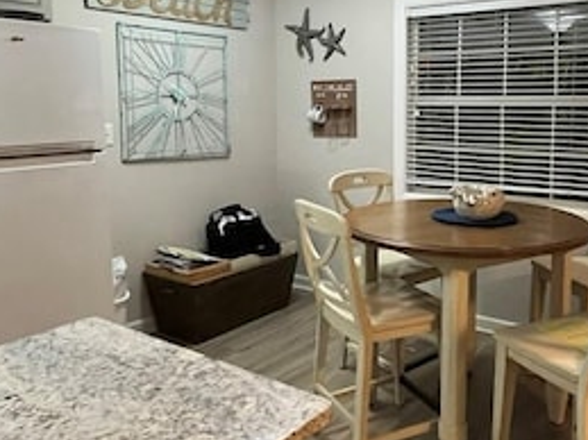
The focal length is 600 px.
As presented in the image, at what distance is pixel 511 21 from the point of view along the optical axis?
10.7 ft

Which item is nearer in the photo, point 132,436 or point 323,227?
point 132,436

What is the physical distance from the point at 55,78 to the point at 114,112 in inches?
32.9

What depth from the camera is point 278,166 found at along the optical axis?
4.51 meters

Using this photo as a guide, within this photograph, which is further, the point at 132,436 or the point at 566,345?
the point at 566,345

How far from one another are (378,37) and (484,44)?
72 centimetres

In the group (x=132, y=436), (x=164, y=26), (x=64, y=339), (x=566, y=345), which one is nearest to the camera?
(x=132, y=436)

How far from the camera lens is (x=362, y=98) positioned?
154 inches

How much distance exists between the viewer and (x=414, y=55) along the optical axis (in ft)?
12.0

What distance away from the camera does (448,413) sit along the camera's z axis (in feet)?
7.60

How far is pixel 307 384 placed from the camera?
304cm

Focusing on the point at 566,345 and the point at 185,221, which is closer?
the point at 566,345

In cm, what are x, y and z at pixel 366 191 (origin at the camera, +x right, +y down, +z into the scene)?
(51, -21, 397)

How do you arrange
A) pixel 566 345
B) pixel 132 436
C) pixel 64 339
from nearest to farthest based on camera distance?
pixel 132 436 → pixel 64 339 → pixel 566 345

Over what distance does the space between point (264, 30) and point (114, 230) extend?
172 centimetres

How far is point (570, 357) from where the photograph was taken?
1904 mm

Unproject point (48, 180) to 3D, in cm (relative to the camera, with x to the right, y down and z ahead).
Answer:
(-101, -20, 274)

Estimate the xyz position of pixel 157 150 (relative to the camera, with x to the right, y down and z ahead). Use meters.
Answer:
(-0.78, -0.45, 3.77)

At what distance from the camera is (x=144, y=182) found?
376cm

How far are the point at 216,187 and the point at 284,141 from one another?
64 centimetres

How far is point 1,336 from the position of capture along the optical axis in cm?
270

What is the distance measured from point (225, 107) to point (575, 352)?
2828 millimetres

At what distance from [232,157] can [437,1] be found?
5.67 feet
